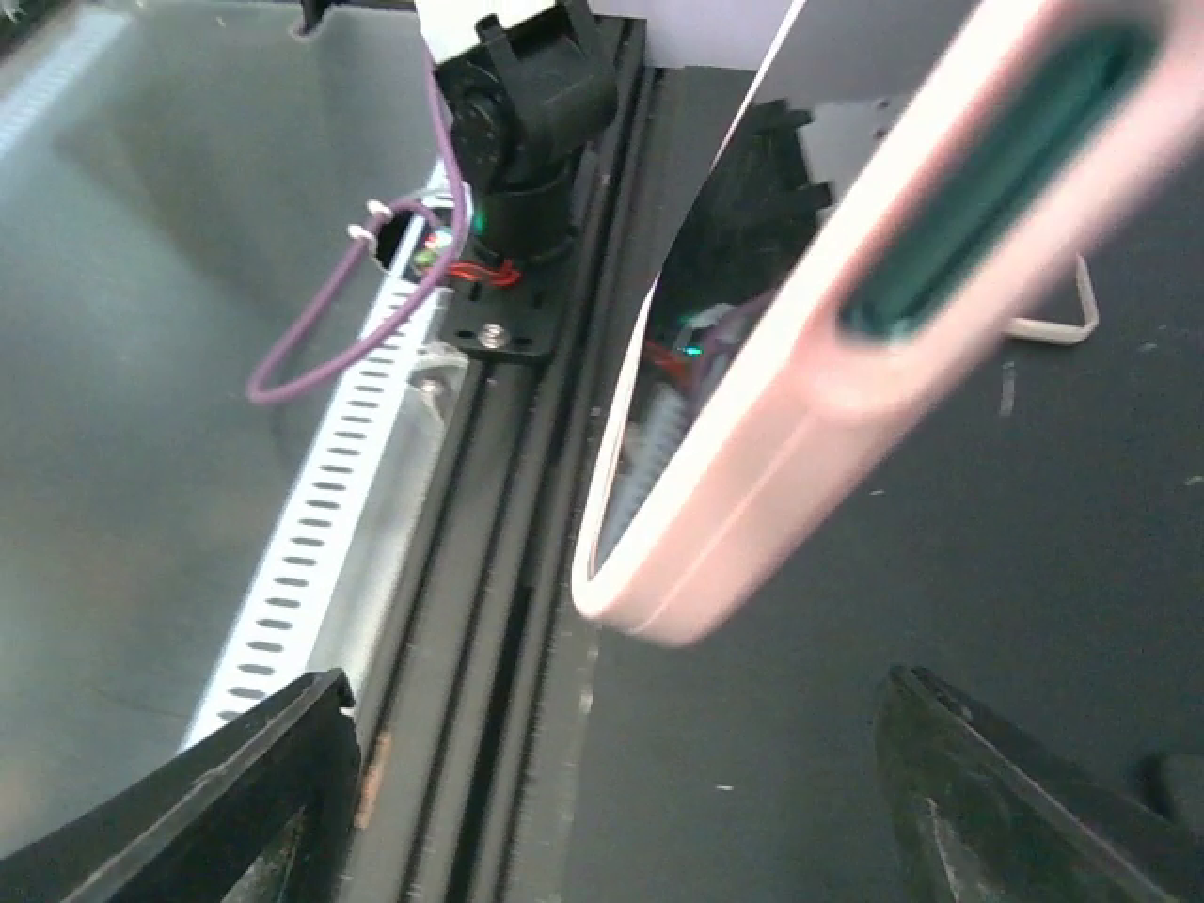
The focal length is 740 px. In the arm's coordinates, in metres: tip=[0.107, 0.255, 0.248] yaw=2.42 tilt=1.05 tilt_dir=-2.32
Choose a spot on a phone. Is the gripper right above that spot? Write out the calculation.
Phone: pixel (830, 292)
Spot straight below the gripper: (616, 710)
Gap right in the image ≈ 0.008 m
Gap up in the image ≈ 0.006 m
Image right, in the arm's axes = (cos(yaw), sin(yaw)) = (cos(2.42), sin(2.42)) = (-0.751, 0.661)
Image up, in the arm's axes = (-sin(yaw), cos(yaw)) = (-0.661, -0.751)
Move = gap right × image right + gap up × image up = 0.008 × (-0.751, 0.661) + 0.006 × (-0.661, -0.751) = (-0.010, 0.001) m
Goal = tip + move = (0.107, 0.255) + (-0.010, 0.001) = (0.097, 0.256) m
Distance to move = √((-0.010)² + 0.001²) = 0.010 m
Lined up (within 0.02 m)? 0.010 < 0.02, so yes
